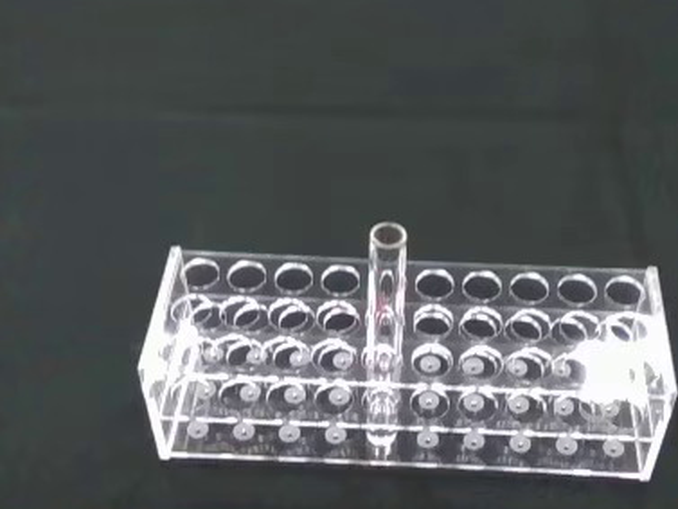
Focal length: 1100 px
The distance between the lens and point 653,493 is 55.0 cm.
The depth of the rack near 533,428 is 54.1 cm.
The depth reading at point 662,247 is 67.0 cm.
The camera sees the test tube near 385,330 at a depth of 51.0 cm.
